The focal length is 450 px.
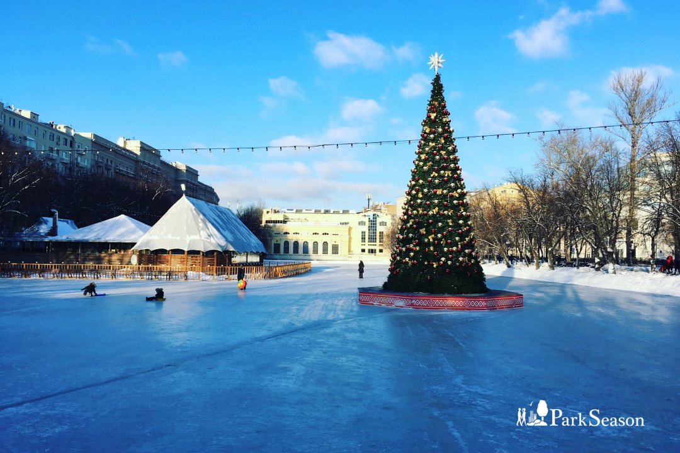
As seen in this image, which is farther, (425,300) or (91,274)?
(91,274)

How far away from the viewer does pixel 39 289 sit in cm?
2178

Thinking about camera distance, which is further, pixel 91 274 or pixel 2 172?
pixel 2 172

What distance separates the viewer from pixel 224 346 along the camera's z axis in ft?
30.4

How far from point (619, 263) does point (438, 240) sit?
3518 cm

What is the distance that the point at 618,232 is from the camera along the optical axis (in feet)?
110

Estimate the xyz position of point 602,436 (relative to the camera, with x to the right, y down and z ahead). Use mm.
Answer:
(2939, 2355, 5012)

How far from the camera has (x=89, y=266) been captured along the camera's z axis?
31234mm

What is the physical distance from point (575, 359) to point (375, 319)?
5929 mm

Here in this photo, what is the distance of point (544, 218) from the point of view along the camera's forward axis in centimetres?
3800

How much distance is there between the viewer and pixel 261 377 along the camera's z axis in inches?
280

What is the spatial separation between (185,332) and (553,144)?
32.2 meters

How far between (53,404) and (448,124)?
1698 centimetres

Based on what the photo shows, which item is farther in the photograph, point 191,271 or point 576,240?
point 576,240

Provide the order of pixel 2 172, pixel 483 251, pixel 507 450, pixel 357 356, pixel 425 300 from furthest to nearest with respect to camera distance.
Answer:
pixel 483 251, pixel 2 172, pixel 425 300, pixel 357 356, pixel 507 450

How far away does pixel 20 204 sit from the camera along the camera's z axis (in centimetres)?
4066

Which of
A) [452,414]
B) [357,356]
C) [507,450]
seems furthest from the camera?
[357,356]

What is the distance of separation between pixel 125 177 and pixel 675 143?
7740 cm

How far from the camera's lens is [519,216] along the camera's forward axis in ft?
145

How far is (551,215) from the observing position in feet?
126

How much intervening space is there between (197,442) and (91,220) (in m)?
55.3

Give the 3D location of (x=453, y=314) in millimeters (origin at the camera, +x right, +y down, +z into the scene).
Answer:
(3833, 2963, 15117)

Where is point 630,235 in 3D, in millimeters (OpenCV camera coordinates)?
(21557, 677, 33250)
